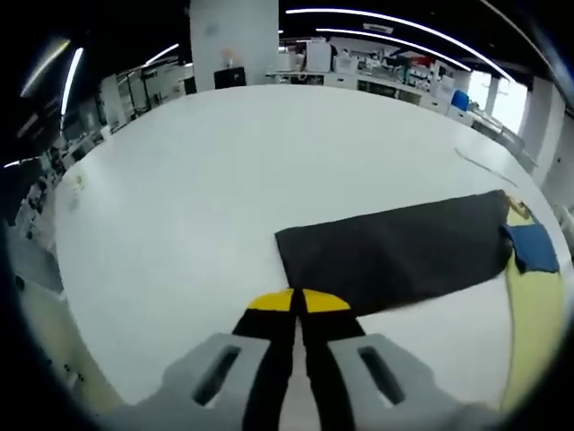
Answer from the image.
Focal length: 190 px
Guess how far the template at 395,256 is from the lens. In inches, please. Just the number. 5.9
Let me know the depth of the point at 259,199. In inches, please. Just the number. 8.4
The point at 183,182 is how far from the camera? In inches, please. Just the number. 9.6
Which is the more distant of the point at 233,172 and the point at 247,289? point at 233,172
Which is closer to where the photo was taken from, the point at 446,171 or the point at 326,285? point at 326,285
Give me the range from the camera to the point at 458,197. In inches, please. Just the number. 8.3
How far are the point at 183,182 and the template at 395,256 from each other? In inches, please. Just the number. 11.2
